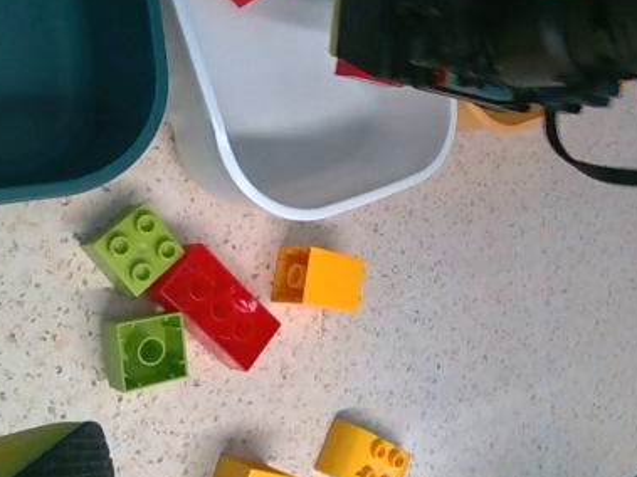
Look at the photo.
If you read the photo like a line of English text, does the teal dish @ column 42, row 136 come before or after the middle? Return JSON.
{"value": "before"}
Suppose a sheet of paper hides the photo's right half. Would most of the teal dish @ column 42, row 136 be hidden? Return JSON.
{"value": "no"}
